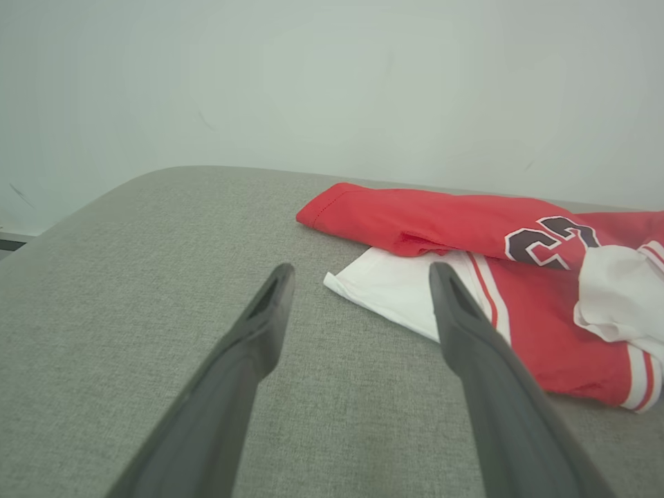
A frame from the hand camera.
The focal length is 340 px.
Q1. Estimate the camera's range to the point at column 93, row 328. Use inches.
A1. 8.8in.

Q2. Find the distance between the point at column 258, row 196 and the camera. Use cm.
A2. 38.6cm.

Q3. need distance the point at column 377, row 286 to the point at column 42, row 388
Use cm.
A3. 21.3cm.

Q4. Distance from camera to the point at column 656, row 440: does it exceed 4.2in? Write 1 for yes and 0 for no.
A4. 1

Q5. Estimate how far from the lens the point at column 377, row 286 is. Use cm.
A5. 25.0cm.

